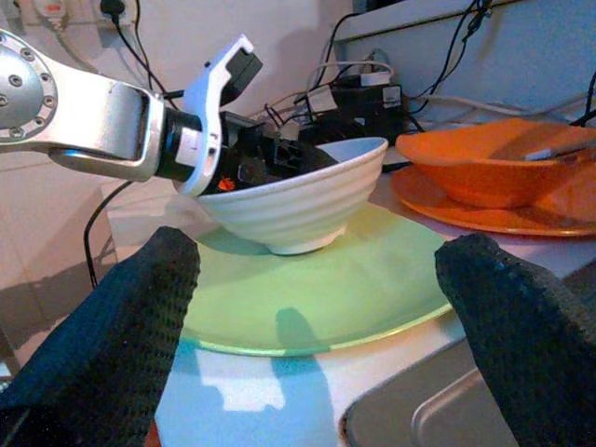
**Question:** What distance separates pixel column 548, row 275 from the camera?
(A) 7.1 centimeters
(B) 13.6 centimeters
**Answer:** (A)

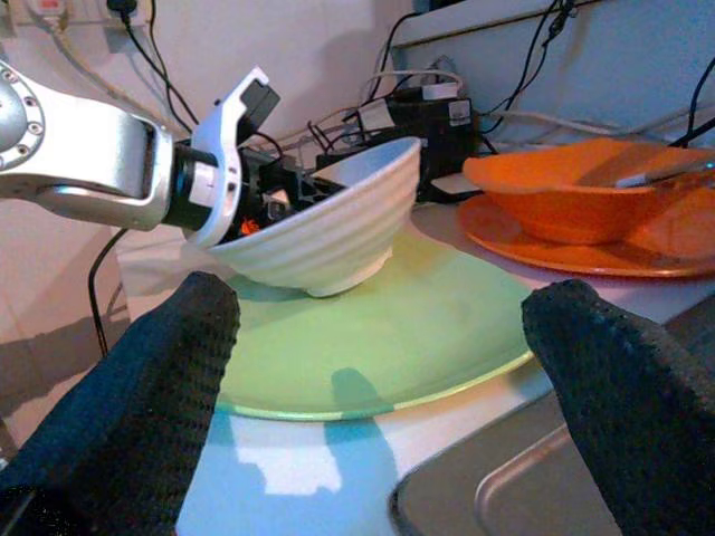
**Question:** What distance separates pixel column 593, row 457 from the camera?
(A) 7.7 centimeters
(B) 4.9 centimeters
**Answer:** (A)

